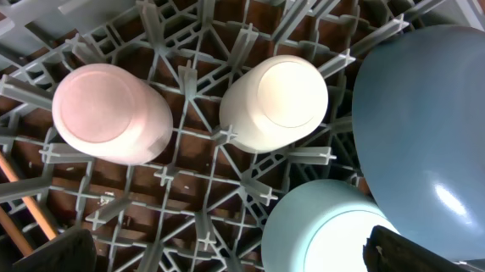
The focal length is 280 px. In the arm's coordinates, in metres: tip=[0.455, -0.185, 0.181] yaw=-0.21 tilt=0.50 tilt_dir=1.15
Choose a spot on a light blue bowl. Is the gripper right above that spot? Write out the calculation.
Light blue bowl: pixel (426, 94)
Going straight down, the gripper lands at: (204, 198)
Error right in the picture ≈ 0.145 m
Error up in the picture ≈ 0.081 m
Picture right, in the arm's axes = (cos(yaw), sin(yaw)) = (cos(-0.21), sin(-0.21)) = (0.978, -0.208)
Picture up, in the arm's axes = (-sin(yaw), cos(yaw)) = (0.208, 0.978)
Move = error right × picture right + error up × picture up = 0.145 × (0.978, -0.208) + 0.081 × (0.208, 0.978) = (0.159, 0.049) m
Target = tip + move = (0.455, -0.185) + (0.159, 0.049) = (0.614, -0.136) m
Distance to move = √(0.159² + 0.049²) = 0.166 m
Lined up (within 0.02 m)? 0.166 ≥ 0.02, so no
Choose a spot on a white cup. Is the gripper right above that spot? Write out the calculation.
White cup: pixel (274, 104)
Going straight down, the gripper lands at: (204, 198)
Error right in the picture ≈ 0.039 m
Error up in the picture ≈ 0.070 m
Picture right, in the arm's axes = (cos(yaw), sin(yaw)) = (cos(-0.21), sin(-0.21)) = (0.978, -0.208)
Picture up, in the arm's axes = (-sin(yaw), cos(yaw)) = (0.208, 0.978)
Move = error right × picture right + error up × picture up = 0.039 × (0.978, -0.208) + 0.070 × (0.208, 0.978) = (0.053, 0.060) m
Target = tip + move = (0.455, -0.185) + (0.053, 0.060) = (0.508, -0.125) m
Distance to move = √(0.053² + 0.060²) = 0.080 m
Lined up (within 0.02 m)? 0.080 ≥ 0.02, so no
